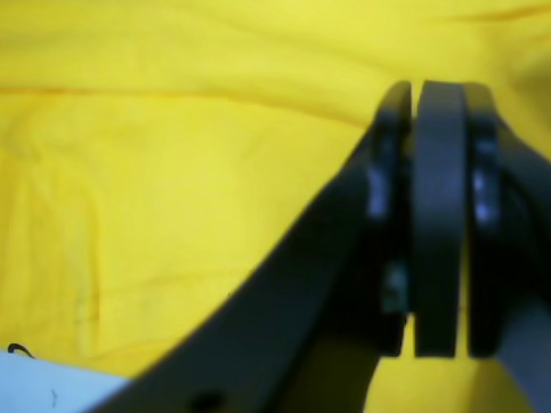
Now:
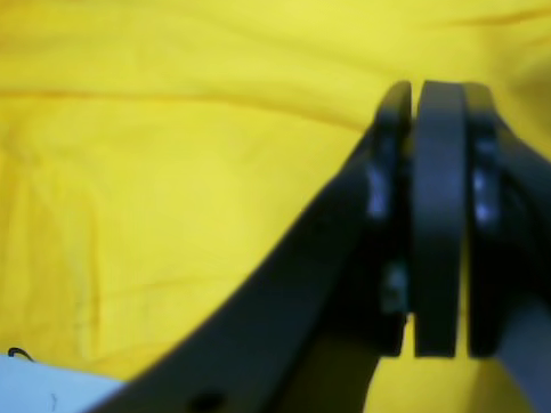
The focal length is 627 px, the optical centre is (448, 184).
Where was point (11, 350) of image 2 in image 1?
[11, 346]
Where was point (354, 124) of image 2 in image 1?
[355, 121]
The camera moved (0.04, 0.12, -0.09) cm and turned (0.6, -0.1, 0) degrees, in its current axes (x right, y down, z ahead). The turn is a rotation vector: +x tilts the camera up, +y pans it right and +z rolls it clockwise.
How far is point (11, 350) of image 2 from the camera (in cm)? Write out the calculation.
In image 1: (11, 346)
Lens distortion: small
Without the rotation = (11, 346) rotated by (-0.6, 0.1, 0) degrees = (11, 353)
Shift in y = 353 - 350 = 3 px, too small to triangulate
Depth ≈ 24.5 cm
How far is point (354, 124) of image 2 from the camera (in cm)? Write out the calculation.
In image 1: (355, 121)
Lens distortion: small
Without the rotation = (355, 121) rotated by (-0.6, 0.1, 0) degrees = (356, 128)
Shift in y = 128 - 124 = 4 px, too small to triangulate
Depth ≈ 21.4 cm
